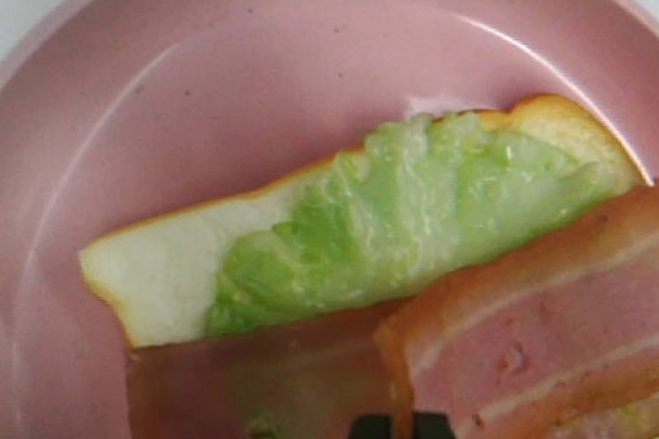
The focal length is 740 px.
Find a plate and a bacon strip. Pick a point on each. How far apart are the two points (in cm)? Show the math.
Plate: pixel (204, 71), depth ≈ 17.6 cm
Bacon strip: pixel (626, 306), depth ≈ 17.3 cm
Gap across the image ≈ 11.4 cm
Depth gap = 17.6 − 17.3 = 0.3 cm
Total distance = √(gap across the image² + depth gap²) = √(11.4² + 0.3²) = 11.4 cm
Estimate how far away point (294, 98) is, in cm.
18.5
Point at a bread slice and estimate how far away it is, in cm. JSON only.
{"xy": [150, 268], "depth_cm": 15.3}
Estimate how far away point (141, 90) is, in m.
0.171
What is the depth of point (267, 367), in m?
0.153
